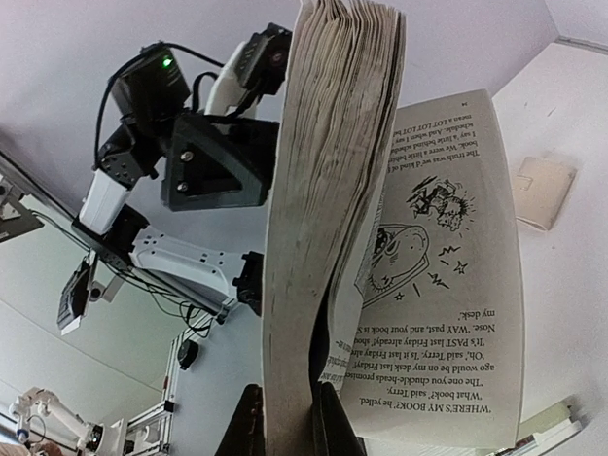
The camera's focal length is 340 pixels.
Could you figure out which of pixel (6, 211) and pixel (335, 229) is farther away?
Pixel (6, 211).
Work out how far pixel (141, 83) is from the camera's viewpoint.
Approx. 0.248 metres.
From pixel (281, 57), how far is pixel (6, 211)?
Approx. 0.727 metres.
Quick one: pixel (340, 220) or pixel (509, 27), which is farther out from the camera?
Pixel (509, 27).
Camera-to-pixel (281, 57) range?
Approx. 0.231 metres.
Find out if pixel (210, 242) is farther than 0.4 metres from the camera
Write 1 for yes and 0 for no.
1
how far is it pixel (509, 27) to pixel (210, 242)
Approx. 0.787 metres.
